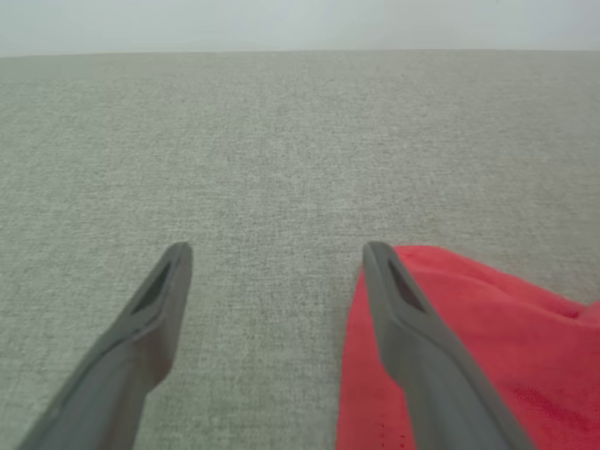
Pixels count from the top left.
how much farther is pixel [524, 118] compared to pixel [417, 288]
roughly 0.140 m
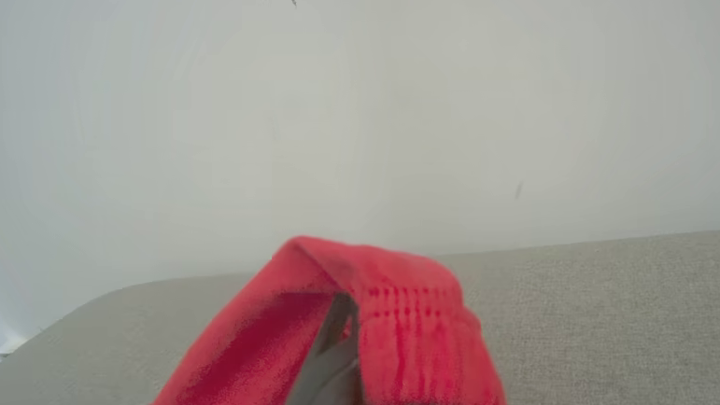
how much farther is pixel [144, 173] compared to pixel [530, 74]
roughly 0.231 m
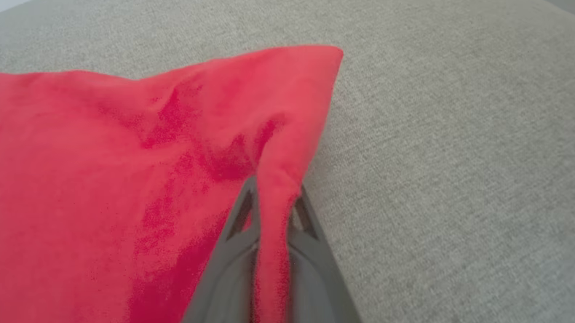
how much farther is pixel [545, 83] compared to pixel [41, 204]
roughly 0.046 m
